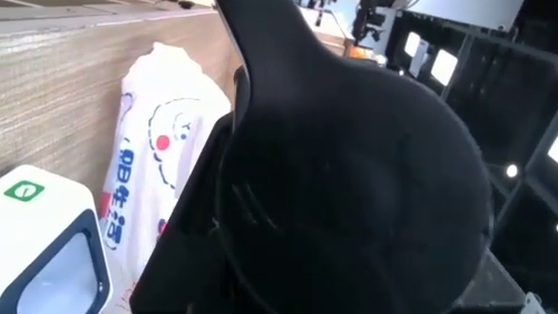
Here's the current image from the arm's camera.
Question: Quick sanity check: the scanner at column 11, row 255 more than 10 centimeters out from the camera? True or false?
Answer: true

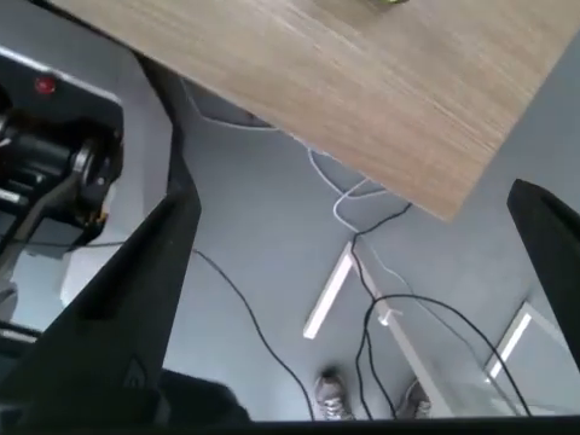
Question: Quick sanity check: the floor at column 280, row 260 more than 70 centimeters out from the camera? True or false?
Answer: true

